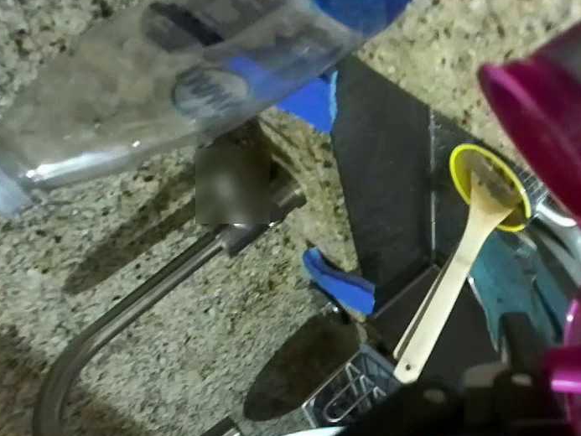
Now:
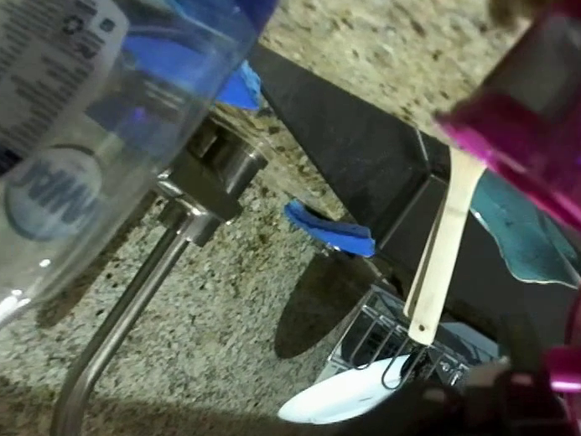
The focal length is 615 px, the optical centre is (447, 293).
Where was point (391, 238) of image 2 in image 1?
[387, 310]
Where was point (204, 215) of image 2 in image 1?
[243, 227]
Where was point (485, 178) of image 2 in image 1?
[488, 249]
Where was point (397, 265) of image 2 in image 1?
[387, 333]
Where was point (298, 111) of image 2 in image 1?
[349, 155]
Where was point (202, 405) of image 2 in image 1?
out of view
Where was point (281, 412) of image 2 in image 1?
out of view
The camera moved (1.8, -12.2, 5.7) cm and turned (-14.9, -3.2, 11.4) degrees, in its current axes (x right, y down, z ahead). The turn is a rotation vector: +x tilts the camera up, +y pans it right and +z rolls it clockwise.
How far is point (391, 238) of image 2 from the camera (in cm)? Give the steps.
Same point in image 1: (387, 310)
Lens distortion: small
Corrected for the turn = (387, 310) rotated by (14.9, 3.2, -11.4) degrees = (409, 157)
Disparity in y = 157 - 238 = -81 px
Pixels from centre = 157 - 293 = -136 px
Depth = (focal length · move down - pixels from centre · move ahead) / disparity = (615 · (-12.2) - (-136) · 5.7) / (-81) = (-7503 - (-775.2)) / (-81) = -6727.8 / (-81) = 83.1 cm
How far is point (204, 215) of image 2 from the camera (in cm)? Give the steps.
Same point in image 1: (243, 227)
Lens distortion: small
Corrected for the turn = (243, 227) rotated by (14.9, 3.2, -11.4) degrees = (245, 102)
Disparity in y = 102 - 215 = -113 px
Pixels from centre = 102 - 293 = -191 px
Depth = (focal length · move down - pixels from centre · move ahead) / disparity = (615 · (-12.2) - (-191) · 5.7) / (-113) = (-7503 - (-1088.7)) / (-113) = -6414.3 / (-113) = 56.8 cm
